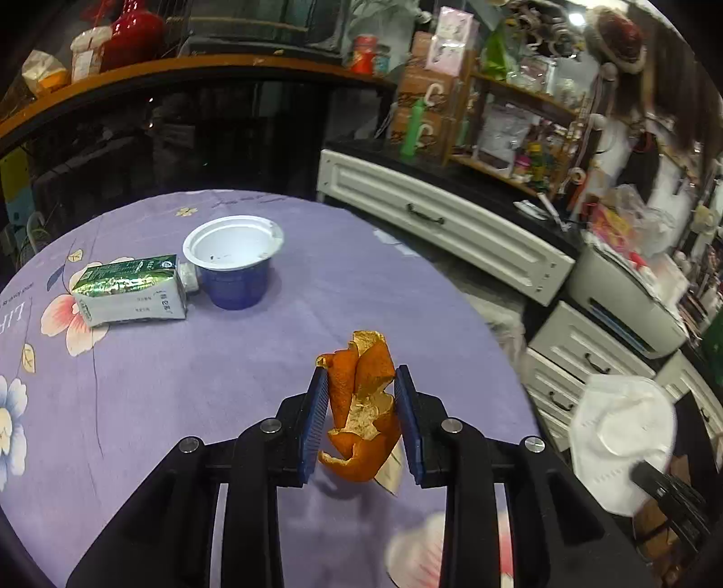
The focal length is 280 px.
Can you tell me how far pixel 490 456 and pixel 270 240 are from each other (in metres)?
0.233

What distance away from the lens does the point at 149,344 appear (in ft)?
0.616

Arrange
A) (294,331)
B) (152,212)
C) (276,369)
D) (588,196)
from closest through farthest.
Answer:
(276,369) < (294,331) < (152,212) < (588,196)

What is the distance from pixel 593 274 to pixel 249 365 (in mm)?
681

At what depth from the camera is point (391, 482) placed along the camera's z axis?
152 mm

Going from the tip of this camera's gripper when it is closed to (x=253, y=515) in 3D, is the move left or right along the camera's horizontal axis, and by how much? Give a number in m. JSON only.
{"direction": "left", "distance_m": 0.024}

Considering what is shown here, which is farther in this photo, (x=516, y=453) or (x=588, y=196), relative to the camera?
(x=588, y=196)

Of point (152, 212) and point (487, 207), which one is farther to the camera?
point (487, 207)

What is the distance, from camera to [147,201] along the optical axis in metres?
0.381

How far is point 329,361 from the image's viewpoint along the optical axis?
12.6cm

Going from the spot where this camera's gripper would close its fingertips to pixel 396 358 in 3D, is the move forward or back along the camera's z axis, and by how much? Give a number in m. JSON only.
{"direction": "forward", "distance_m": 0.101}

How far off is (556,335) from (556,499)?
74.4 centimetres

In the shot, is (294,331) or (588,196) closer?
(294,331)

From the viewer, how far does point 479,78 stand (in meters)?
0.548

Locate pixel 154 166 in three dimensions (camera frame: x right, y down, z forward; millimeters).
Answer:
(-1668, -1093, 1550)

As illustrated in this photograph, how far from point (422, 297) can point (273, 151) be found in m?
1.444

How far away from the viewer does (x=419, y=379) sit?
0.220m

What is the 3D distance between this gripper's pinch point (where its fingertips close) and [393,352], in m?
0.109

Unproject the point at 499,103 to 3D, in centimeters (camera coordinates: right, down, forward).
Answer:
(43.4, -63.3, 63.2)

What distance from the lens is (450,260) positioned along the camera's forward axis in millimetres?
882

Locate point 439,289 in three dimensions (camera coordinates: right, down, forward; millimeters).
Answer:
(91, -16, 318)

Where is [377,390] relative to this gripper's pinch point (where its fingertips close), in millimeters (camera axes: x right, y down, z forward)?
(7, 5, -9)

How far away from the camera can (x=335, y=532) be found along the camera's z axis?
0.122m

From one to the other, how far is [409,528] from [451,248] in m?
0.670

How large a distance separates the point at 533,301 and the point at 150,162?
2552 millimetres

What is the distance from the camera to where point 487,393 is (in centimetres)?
21.8

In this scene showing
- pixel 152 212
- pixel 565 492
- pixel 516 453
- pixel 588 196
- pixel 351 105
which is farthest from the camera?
pixel 351 105
